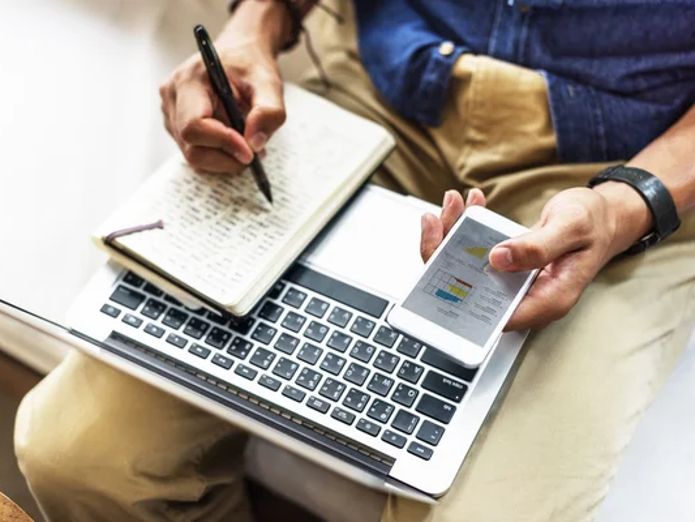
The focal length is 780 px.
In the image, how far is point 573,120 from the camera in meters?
0.76

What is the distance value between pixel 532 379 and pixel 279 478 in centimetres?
31

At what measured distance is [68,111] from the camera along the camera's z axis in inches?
35.6

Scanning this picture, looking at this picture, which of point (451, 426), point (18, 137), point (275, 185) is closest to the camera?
point (451, 426)

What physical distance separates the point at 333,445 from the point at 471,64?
403 mm

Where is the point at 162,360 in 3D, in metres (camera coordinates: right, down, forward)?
(-0.16, 0.09, 0.66)

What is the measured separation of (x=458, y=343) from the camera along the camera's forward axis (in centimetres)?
59

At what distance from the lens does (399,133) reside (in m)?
0.87

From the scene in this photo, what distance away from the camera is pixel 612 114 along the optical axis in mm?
756

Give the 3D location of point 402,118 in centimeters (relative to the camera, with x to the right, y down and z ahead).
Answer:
(6, -16, 86)

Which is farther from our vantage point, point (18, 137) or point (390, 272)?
point (18, 137)

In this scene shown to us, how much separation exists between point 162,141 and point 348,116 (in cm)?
26

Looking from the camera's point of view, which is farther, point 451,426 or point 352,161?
point 352,161

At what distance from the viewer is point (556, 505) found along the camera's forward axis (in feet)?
2.10

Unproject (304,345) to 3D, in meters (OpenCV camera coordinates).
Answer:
(-0.04, 0.07, 0.67)

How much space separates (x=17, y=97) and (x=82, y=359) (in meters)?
0.35

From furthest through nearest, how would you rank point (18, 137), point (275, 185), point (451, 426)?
point (18, 137) > point (275, 185) > point (451, 426)

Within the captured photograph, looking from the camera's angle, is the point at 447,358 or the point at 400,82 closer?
the point at 447,358

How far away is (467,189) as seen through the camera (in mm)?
844

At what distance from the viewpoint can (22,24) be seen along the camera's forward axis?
0.96 metres

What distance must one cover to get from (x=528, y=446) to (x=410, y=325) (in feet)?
0.51

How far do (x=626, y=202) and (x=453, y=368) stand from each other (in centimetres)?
21

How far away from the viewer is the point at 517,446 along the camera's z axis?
648 mm
